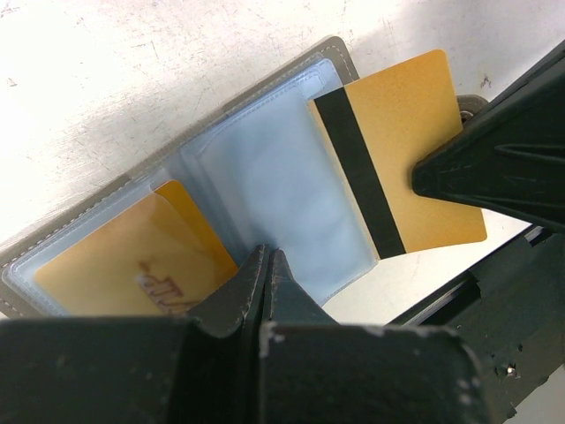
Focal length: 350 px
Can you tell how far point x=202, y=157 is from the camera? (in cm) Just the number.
12.8

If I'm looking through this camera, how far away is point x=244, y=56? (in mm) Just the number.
131

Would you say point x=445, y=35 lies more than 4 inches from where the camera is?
Yes

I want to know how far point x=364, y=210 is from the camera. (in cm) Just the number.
15.8

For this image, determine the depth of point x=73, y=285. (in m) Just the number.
0.117

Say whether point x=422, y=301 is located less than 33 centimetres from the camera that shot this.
Yes

